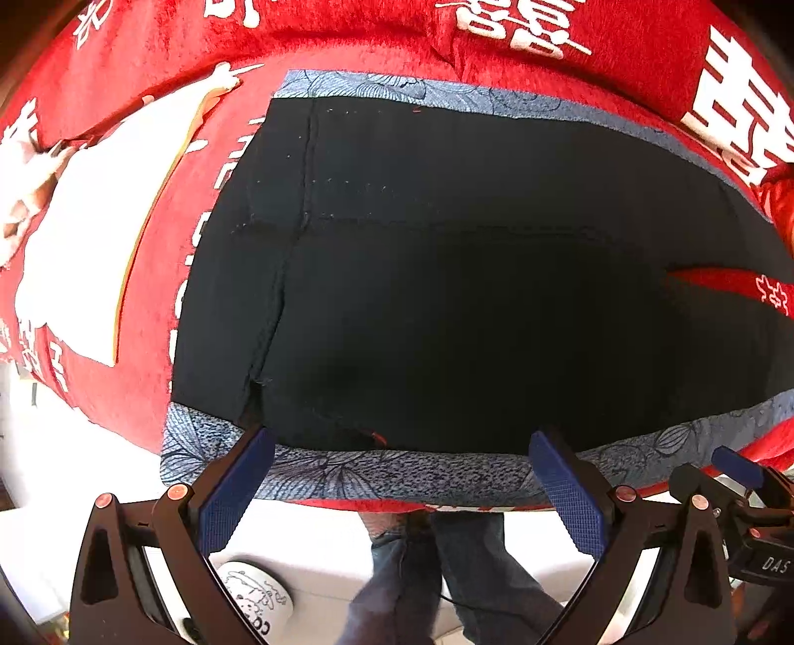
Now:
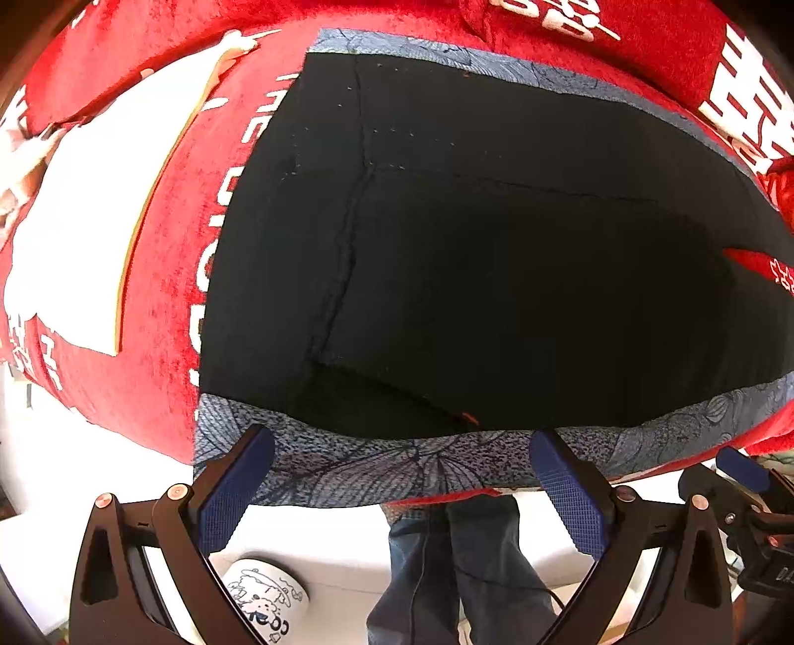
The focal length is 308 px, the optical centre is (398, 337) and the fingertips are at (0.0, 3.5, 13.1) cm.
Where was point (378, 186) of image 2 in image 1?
[313, 234]
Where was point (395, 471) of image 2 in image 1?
[304, 474]
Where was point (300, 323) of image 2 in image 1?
[243, 350]
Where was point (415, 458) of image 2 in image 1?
[323, 466]
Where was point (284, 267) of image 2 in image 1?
[234, 303]
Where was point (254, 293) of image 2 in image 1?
[211, 324]
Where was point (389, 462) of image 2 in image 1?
[303, 467]
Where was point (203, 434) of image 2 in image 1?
[170, 433]
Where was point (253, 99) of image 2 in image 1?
[227, 144]
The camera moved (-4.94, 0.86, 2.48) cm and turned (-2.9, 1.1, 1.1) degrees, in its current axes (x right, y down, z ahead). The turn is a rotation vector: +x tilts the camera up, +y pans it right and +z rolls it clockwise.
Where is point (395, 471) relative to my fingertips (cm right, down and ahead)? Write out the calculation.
In image 1: (304, 474)
Lens distortion: too large to triangulate
Depth by eye: about 12.5 cm
Right of the camera: about -0.1 cm
Down from the camera: about 5.8 cm
From the fingertips = (right, down, depth) - fingertips = (-0.1, 5.8, 12.5) - (0.0, 3.5, 13.1) = (-0.1, 2.3, -0.6) cm
If I closed now, would that point be between the fingertips? no
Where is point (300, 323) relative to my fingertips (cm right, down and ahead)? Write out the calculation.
In image 1: (243, 350)
Lens distortion: too large to triangulate
Depth by eye: about 14.1 cm
Right of the camera = (x - centre x) * depth / focal length = (300 - 398) * 14.1 / 308 = -4.5 cm
Down from the camera = (y - centre y) * depth / focal length = (323 - 337) * 14.1 / 308 = -0.6 cm
From the fingertips = (right, down, depth) - fingertips = (-4.5, -0.6, 14.1) - (0.0, 3.5, 13.1) = (-4.5, -4.1, 1.0) cm
If I closed now, would that point be between the fingertips? no
